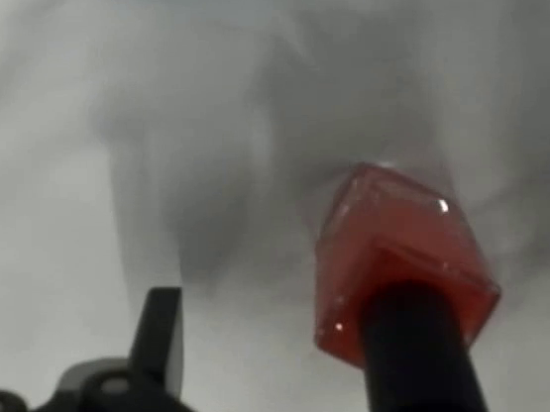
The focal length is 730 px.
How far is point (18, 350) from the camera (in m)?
0.196
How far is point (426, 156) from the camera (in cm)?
16.4
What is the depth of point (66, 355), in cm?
19.5
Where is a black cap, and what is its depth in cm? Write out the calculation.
Pixel: (427, 375)
Edges: (367, 389), (475, 375)
Size in pixels = sqrt((475 - 367)**2 + (389 - 375)**2) = 109 px
Real size ~ 1.6 cm
Distance = focal length * real size / size in pixels = 730 * 1.6 / 109 = 10.7 cm
